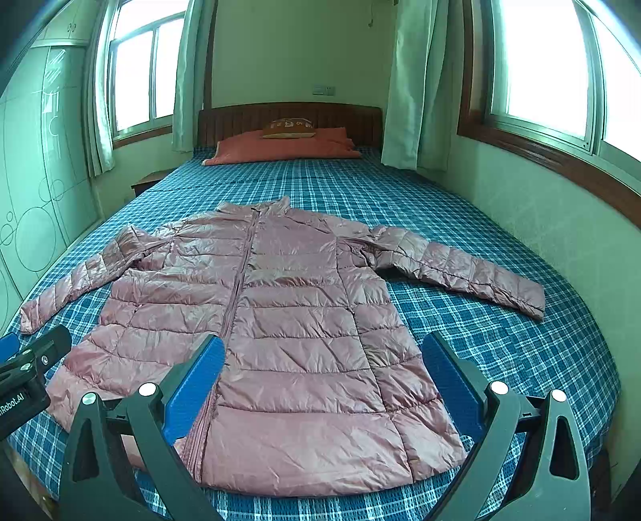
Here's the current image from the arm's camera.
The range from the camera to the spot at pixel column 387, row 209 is 29.6 in.
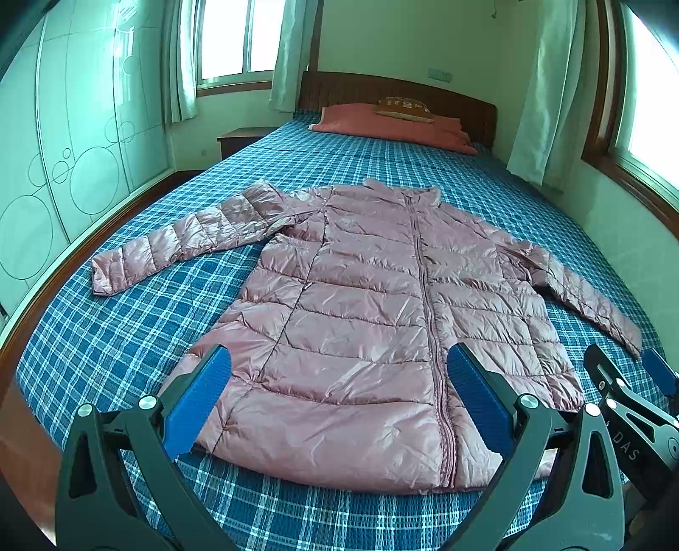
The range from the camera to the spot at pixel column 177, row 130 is 82.3 in.
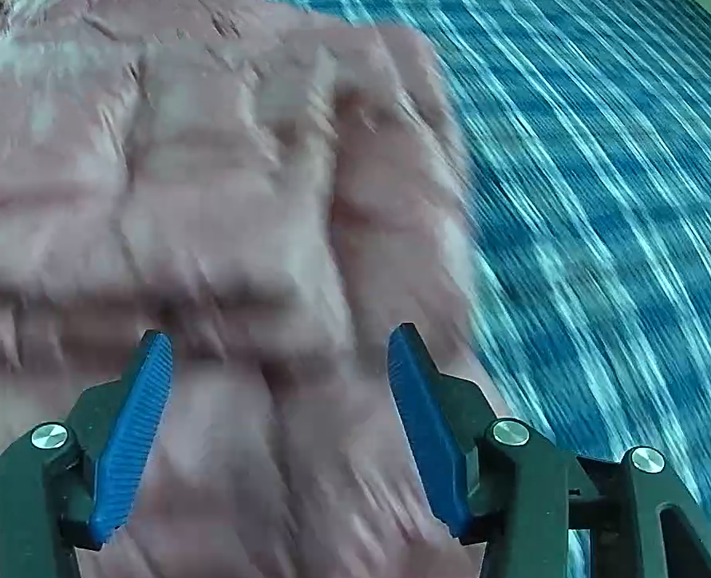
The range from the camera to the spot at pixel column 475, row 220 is 8.1 in.
